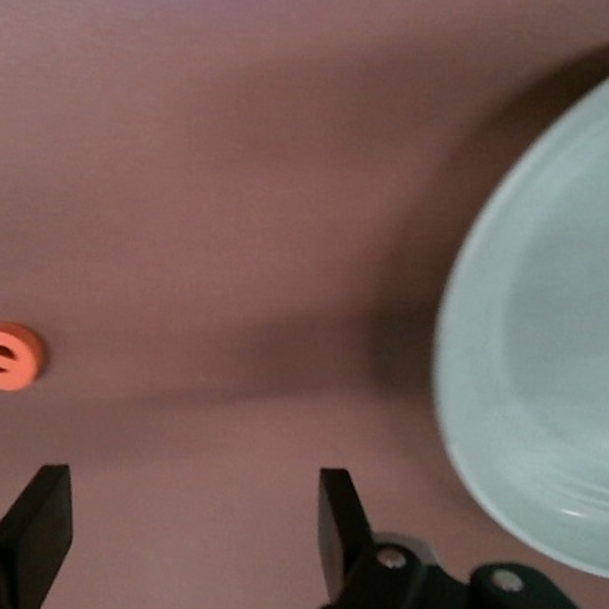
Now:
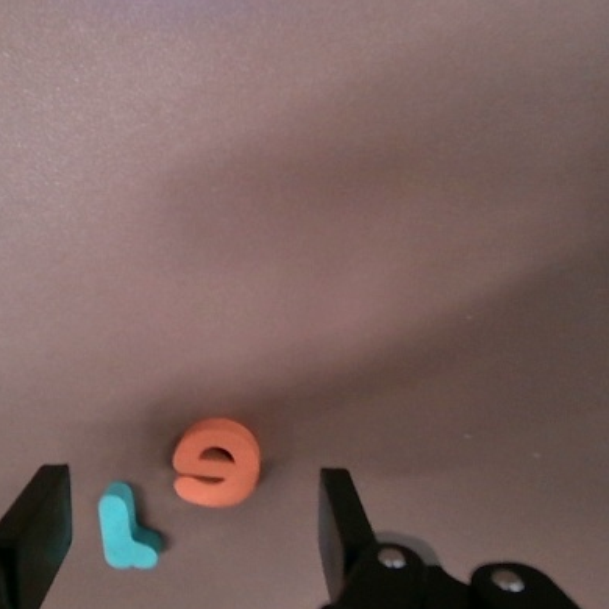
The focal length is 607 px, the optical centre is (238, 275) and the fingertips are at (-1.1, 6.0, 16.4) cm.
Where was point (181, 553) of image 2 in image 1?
out of view
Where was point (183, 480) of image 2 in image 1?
out of view
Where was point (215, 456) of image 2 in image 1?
[0, 352]
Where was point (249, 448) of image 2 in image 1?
[28, 351]
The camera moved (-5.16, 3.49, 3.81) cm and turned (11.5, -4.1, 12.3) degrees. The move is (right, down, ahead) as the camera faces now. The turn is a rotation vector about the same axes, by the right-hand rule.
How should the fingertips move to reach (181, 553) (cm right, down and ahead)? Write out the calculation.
Match in image 1: out of view, so can't triangulate
Estimated depth ≈ 19.3 cm
Right of the camera = (x - centre x) · depth / focal length = (181 - 238) · 19.3 / 607 = -1.8 cm
Down from the camera = (y - centre y) · depth / focal length = (553 - 275) · 19.3 / 607 = 8.8 cm
From the fingertips = (right, down, depth) - fingertips = (-1.8, 8.8, 19.3) - (-1.1, 6.0, 16.4) = (-0.7, 2.8, 2.9) cm
Between the fingers? no
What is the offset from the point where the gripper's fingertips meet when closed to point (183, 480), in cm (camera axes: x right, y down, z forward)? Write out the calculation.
Match in image 1: out of view, so can't triangulate
Estimated depth ≈ 17.9 cm
Right of the camera = (x - centre x) · depth / focal length = (183 - 238) · 17.9 / 607 = -1.6 cm
Down from the camera = (y - centre y) · depth / focal length = (480 - 275) · 17.9 / 607 = 6.0 cm
From the fingertips = (right, down, depth) - fingertips = (-1.6, 6.0, 17.9) - (-1.1, 6.0, 16.4) = (-0.5, 0.0, 1.5) cm
Between the fingers? no
